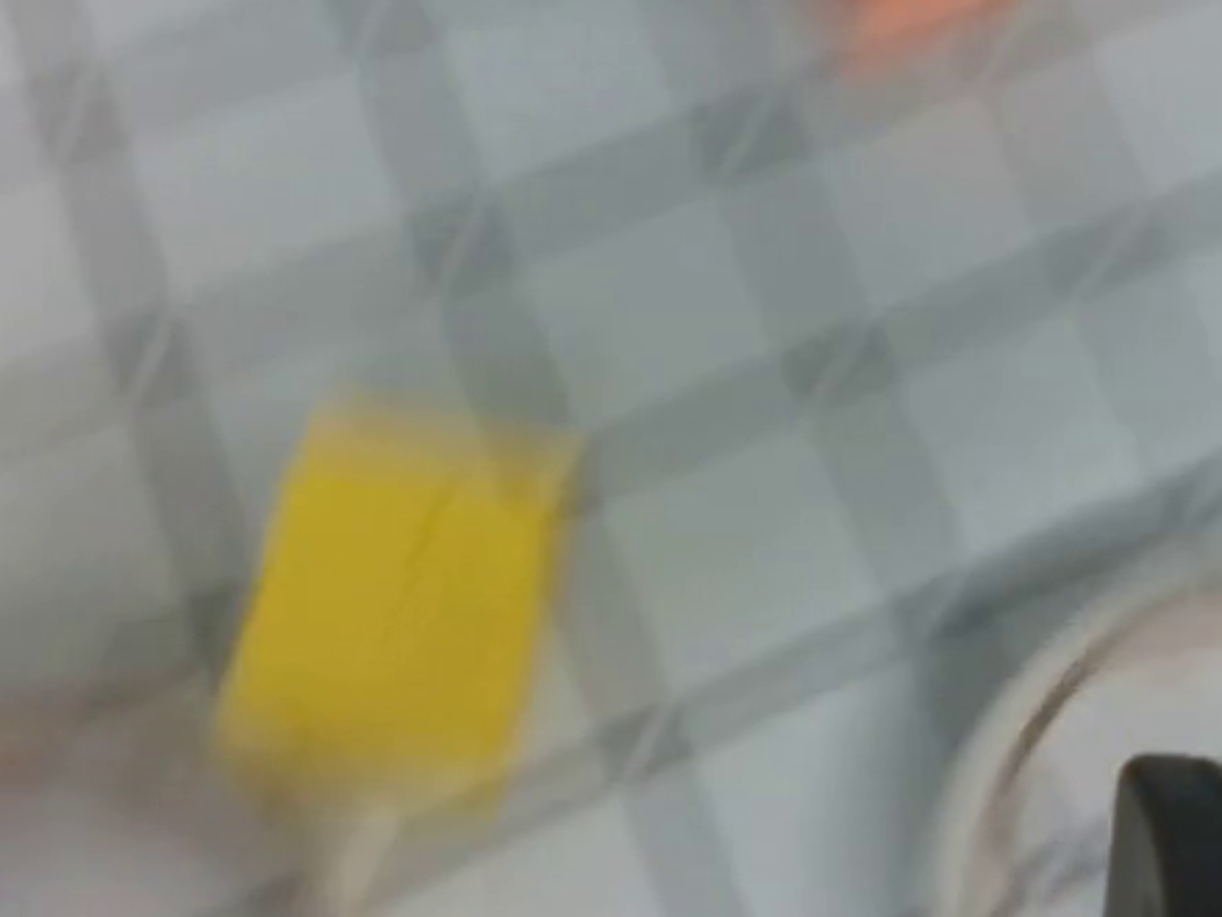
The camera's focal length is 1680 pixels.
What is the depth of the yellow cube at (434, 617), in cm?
20.7
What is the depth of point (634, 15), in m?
0.284
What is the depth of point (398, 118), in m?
0.274
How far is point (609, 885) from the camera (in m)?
0.240
